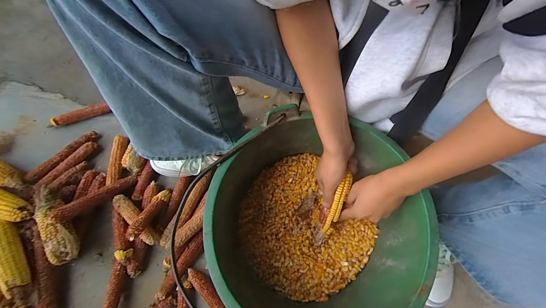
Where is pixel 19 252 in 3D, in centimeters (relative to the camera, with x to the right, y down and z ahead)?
(-51.5, 20.0, 48.1)

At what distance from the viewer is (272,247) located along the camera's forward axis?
432 millimetres

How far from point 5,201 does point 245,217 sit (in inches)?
20.37

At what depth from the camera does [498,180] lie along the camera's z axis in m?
0.329

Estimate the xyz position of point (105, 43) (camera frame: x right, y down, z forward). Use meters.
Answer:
(-0.162, -0.106, 0.228)

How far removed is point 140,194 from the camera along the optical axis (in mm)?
548

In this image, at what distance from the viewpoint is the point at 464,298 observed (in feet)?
1.606

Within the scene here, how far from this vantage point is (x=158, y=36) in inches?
8.76

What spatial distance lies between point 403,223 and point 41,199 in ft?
2.312

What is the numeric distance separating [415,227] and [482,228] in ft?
0.306

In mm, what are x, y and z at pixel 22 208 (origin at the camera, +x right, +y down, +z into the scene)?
(-521, 113, 492)

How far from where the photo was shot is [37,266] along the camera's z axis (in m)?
0.480

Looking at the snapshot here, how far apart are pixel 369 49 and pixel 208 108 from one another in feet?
0.744

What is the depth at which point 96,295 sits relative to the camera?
19.51 inches

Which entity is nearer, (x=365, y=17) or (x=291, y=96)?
(x=365, y=17)

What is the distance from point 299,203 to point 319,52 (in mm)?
274

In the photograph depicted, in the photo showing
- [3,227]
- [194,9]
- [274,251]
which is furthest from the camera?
[3,227]

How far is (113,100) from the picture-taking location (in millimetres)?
320

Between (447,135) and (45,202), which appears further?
(45,202)

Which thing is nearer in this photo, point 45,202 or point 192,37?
point 192,37

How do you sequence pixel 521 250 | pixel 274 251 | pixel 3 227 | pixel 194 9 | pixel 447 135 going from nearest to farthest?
pixel 194 9 → pixel 447 135 → pixel 521 250 → pixel 274 251 → pixel 3 227

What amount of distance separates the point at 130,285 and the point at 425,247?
55.4 cm

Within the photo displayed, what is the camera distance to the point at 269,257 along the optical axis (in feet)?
1.394
